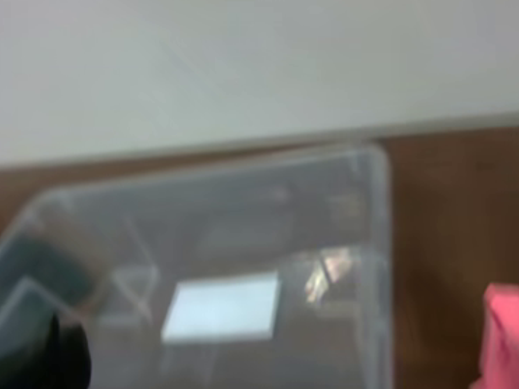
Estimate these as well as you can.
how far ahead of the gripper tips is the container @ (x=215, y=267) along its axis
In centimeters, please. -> 36.0 centimeters along the approach axis.
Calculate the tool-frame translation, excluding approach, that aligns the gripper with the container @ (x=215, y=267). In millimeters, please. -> Move 112 millimeters left and 212 millimeters down.
